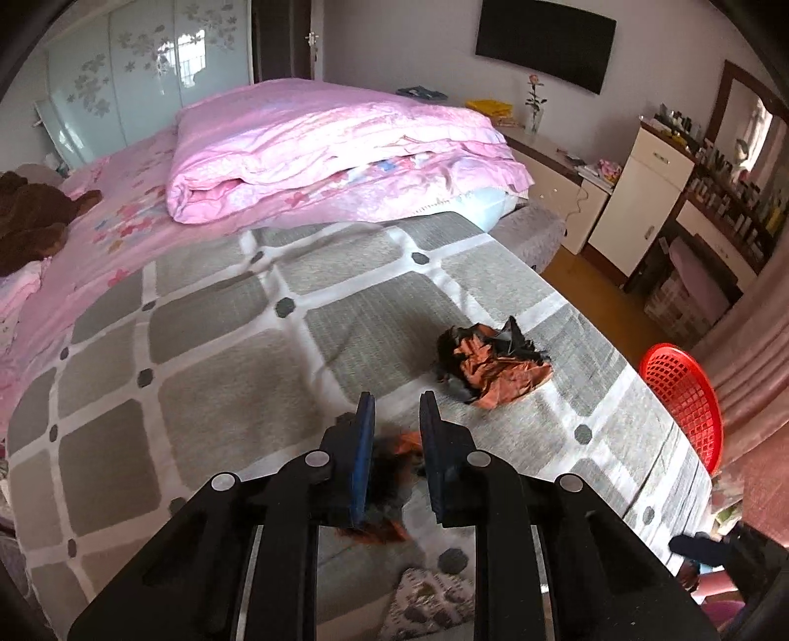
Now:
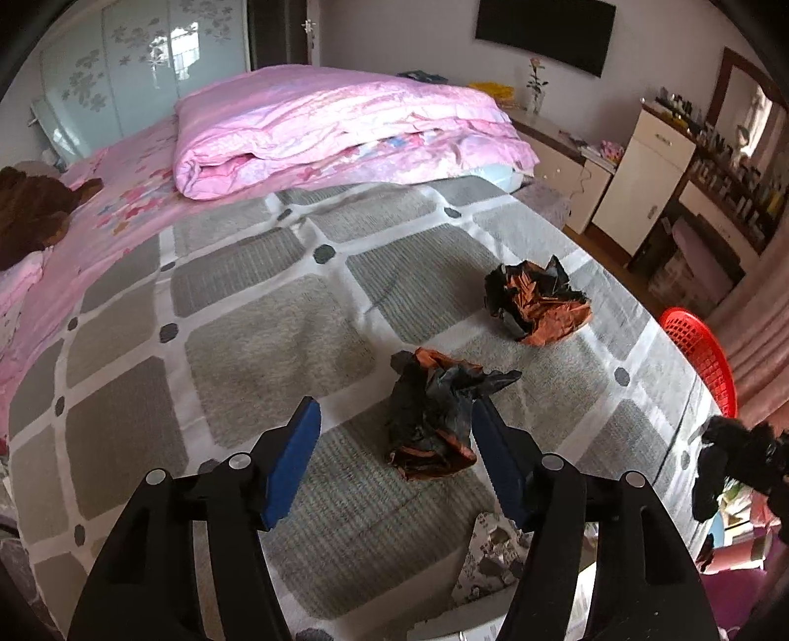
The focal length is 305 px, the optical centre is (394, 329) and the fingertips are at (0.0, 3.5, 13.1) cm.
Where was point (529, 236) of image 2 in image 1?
[500, 282]
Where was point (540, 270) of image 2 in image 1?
[493, 334]
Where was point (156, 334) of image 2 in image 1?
[135, 377]
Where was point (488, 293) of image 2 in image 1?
[439, 356]
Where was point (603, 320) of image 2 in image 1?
[570, 374]
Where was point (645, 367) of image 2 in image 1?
[612, 422]
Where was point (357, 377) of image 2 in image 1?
[304, 436]
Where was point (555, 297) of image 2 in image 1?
[512, 357]
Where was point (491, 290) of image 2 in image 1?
[442, 353]
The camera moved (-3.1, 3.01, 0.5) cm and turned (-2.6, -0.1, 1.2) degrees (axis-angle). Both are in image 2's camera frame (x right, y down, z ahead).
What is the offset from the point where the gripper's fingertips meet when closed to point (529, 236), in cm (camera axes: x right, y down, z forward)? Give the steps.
Same point in image 1: (500, 282)
Lens distortion: too large to triangulate
Depth by eye ≈ 25.6 cm
Right of the camera ≈ 12.7 cm
Down from the camera ≈ -8.6 cm
Offset = (right, down, depth) − fingertips = (12.7, -8.6, 25.6) − (0.0, 3.5, 13.1) = (12.7, -12.1, 12.5) cm
Between the fingers? no
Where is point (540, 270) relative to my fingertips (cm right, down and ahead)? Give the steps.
Same point in image 1: (493, 334)
Lens distortion: too large to triangulate
Depth by eye ≈ 17.1 cm
Right of the camera ≈ 9.0 cm
Down from the camera ≈ -3.6 cm
Offset = (right, down, depth) − fingertips = (9.0, -3.6, 17.1) − (0.0, 3.5, 13.1) = (9.0, -7.1, 4.0) cm
Between the fingers? no
